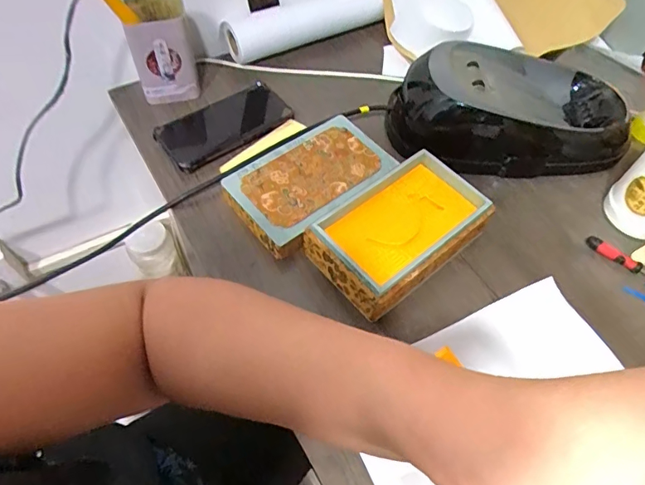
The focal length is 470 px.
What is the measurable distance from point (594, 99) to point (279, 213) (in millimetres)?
449

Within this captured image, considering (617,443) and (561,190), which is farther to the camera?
(561,190)

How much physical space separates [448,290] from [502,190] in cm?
16.4

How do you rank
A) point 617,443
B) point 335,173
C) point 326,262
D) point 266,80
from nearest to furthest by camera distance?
point 617,443
point 326,262
point 335,173
point 266,80

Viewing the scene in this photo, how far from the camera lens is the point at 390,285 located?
1.438 ft

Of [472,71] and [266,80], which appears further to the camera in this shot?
[266,80]

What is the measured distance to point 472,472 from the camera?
0.138 metres

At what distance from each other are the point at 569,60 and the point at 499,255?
391 mm

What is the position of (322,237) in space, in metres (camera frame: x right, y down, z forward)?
(0.000, -0.005, 0.470)

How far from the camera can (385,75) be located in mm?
667

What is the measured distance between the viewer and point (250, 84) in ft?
2.069

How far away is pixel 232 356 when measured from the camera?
24.7cm

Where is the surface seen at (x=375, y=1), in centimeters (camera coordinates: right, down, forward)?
(9.6, -43.7, 85.2)

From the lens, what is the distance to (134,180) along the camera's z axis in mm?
736

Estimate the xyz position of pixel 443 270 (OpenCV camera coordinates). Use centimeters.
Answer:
(13.2, 3.0, 50.9)

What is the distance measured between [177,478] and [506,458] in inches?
17.21

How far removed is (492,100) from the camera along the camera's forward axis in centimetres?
55.3

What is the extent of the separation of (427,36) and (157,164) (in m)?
0.427

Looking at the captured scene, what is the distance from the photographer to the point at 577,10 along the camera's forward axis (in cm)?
67.3

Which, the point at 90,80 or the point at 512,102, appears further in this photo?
the point at 90,80

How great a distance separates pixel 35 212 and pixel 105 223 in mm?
105

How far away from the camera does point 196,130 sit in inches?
25.52

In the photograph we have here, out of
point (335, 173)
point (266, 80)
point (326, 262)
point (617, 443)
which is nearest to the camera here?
point (617, 443)
